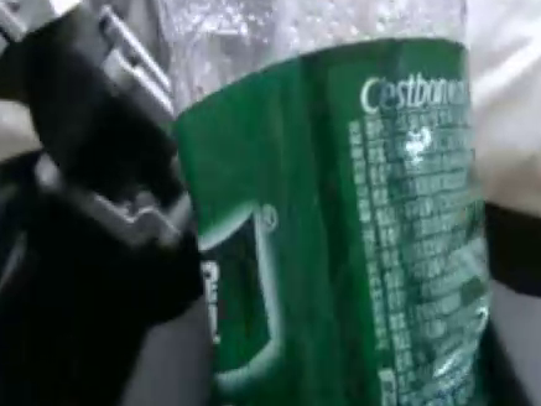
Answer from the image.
the surface at x=364, y=275 distance from lens - 3.3 inches.
3D distance between the surface at x=212, y=188 and the surface at x=244, y=286 - 0.5 inches.
distance camera to the surface at x=239, y=254 - 3.5 inches.
the surface at x=88, y=27 behind the surface at x=212, y=188 (depth) - 4.1 inches.
the surface at x=364, y=275 to the surface at x=239, y=254 straight line - 0.7 inches.
